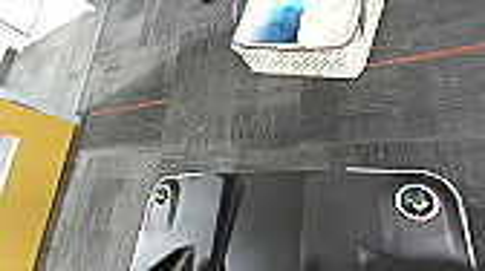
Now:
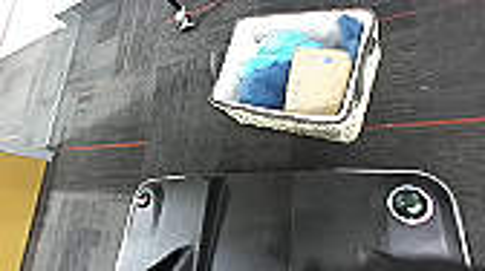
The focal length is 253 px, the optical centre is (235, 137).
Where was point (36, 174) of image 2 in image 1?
[65, 135]
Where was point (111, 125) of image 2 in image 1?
[136, 88]
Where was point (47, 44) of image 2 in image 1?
[76, 27]
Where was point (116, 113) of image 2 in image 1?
[141, 78]
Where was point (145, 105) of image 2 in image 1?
[168, 68]
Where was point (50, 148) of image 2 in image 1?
[78, 113]
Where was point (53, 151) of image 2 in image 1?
[81, 116]
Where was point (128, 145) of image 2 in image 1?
[152, 103]
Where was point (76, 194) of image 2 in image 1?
[102, 151]
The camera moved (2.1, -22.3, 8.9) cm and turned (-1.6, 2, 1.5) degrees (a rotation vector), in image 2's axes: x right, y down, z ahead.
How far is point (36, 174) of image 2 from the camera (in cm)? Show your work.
Same point in image 1: (65, 135)
Lens distortion: small
Corrected for the turn = (65, 135) rotated by (1.6, -2, -1.5) degrees = (52, 132)
Parallax in y = 132 − 174 = -42 px
Pixels from centre = 132 − 137 = -5 px
Depth = (focal length × move down − pixels from centre × move ahead) / parallax = (253 × (-22.3) − (-5) × 8.9) / (-42) = (-5641.9 − (-44.5)) / (-42) = -5597.4 / (-42) = 133.3 cm
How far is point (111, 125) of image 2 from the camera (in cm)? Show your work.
Same point in image 1: (136, 88)
Lens distortion: small
Corrected for the turn = (136, 88) rotated by (1.6, -2, -1.5) degrees = (124, 83)
Parallax in y = 83 − 125 = -42 px
Pixels from centre = 83 − 137 = -54 px
Depth = (focal length × move down − pixels from centre × move ahead) / parallax = (253 × (-22.3) − (-54) × 8.9) / (-42) = (-5641.9 − (-480.6)) / (-42) = -5161.3 / (-42) = 122.9 cm
